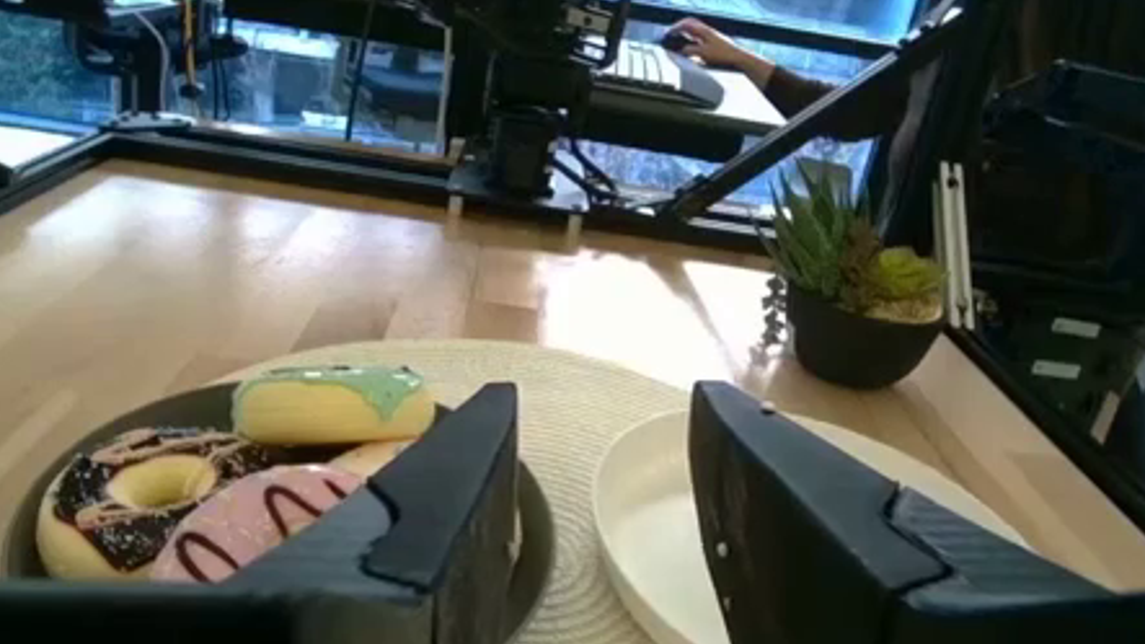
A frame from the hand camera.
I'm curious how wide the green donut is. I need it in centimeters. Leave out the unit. 3.2
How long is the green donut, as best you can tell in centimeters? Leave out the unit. 8.0
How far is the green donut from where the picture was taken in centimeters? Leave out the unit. 32.7
